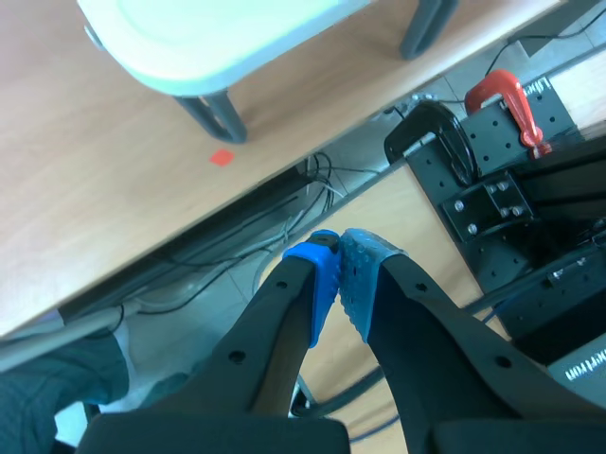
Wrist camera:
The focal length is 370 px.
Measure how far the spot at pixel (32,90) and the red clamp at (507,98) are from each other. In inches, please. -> 22.9 inches
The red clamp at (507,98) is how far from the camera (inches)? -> 16.7 inches
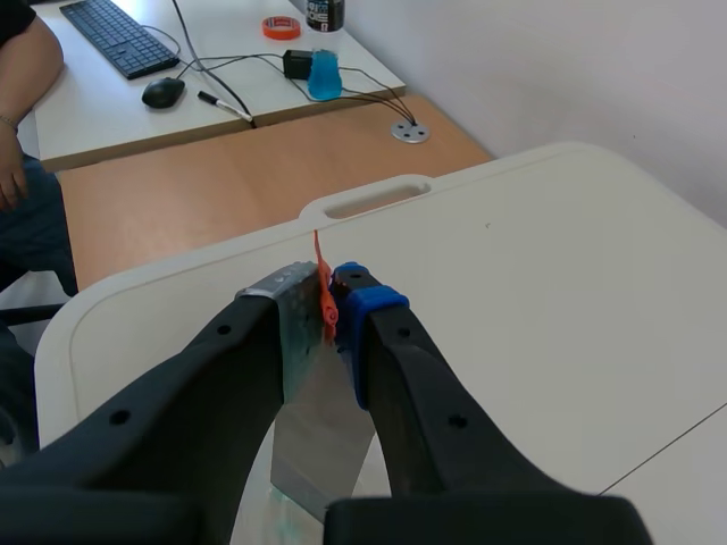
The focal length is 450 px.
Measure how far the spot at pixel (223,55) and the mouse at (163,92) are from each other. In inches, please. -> 8.5 inches
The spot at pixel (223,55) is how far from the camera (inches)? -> 38.0 inches
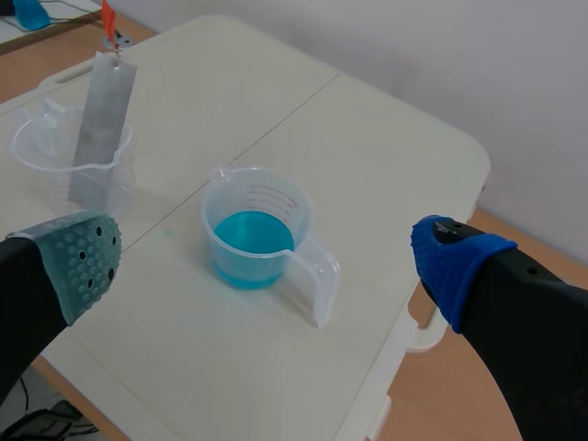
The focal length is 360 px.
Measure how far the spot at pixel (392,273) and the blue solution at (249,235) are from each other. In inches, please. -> 6.4 inches
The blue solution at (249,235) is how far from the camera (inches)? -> 14.1 inches
